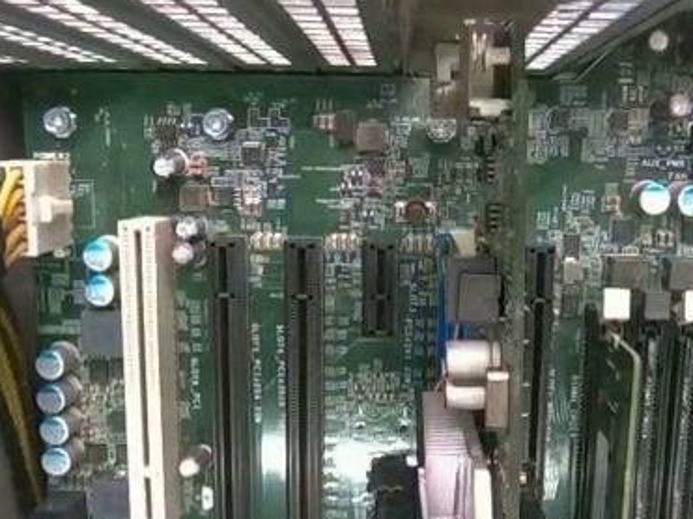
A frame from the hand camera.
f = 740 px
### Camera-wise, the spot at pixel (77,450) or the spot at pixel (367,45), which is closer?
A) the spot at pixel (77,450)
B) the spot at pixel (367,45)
B)

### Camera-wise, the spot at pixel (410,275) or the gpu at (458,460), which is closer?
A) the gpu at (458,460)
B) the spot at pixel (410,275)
A)

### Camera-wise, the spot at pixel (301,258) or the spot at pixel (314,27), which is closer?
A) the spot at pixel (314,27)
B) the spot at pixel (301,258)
A)

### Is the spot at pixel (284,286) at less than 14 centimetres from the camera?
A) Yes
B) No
B)

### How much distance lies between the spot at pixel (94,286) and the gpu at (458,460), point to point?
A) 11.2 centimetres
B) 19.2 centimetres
A)

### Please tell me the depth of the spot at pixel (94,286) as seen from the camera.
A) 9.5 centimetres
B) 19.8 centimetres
B)

